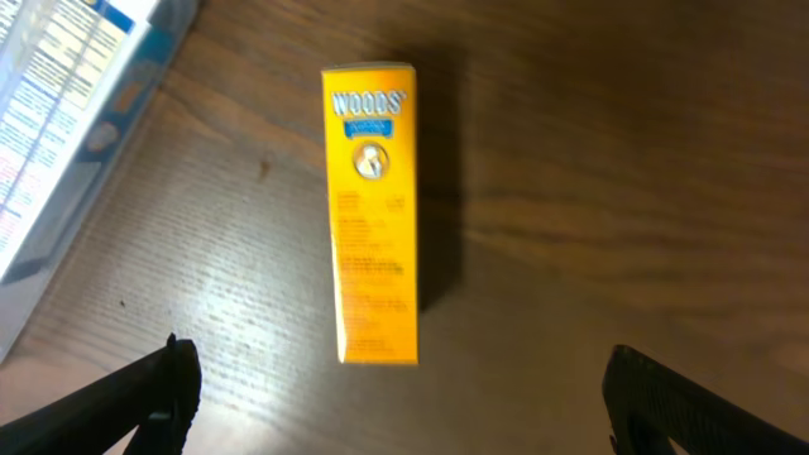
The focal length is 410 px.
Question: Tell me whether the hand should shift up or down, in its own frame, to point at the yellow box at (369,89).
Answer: up

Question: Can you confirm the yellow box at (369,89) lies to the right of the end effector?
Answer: no

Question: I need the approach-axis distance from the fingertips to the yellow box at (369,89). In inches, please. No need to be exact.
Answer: 5

